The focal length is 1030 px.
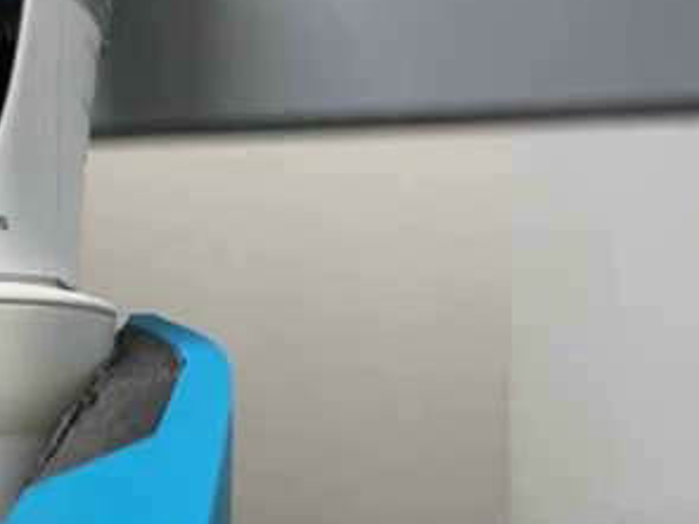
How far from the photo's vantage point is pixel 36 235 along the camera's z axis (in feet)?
0.40

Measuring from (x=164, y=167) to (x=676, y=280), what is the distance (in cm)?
56.6

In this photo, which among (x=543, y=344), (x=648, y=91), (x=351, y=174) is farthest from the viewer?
(x=351, y=174)

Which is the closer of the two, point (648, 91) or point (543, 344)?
point (648, 91)

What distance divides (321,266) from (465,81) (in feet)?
1.99

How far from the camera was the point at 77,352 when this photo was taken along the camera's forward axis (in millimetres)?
117

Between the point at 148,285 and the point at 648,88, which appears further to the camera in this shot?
the point at 148,285

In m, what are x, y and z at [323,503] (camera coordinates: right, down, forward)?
(-0.021, 0.191, 0.815)

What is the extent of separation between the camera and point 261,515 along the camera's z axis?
2.714 feet

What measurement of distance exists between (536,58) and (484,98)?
1.2 cm

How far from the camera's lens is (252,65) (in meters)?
0.20

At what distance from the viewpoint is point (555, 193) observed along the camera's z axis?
43.3 cm

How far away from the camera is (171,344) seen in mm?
123

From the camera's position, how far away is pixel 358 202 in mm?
780

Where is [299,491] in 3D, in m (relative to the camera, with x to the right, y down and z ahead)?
(-0.040, 0.182, 0.818)

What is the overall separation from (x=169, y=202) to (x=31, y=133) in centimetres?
70.3

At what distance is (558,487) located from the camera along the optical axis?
17.32 inches

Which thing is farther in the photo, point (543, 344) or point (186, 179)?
point (186, 179)

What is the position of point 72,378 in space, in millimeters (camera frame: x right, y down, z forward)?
(-32, 13, 117)

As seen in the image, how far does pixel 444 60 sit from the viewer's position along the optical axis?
0.625ft

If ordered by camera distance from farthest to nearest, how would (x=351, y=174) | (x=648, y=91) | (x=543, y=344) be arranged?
(x=351, y=174)
(x=543, y=344)
(x=648, y=91)

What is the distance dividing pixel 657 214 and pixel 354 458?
1.711 ft
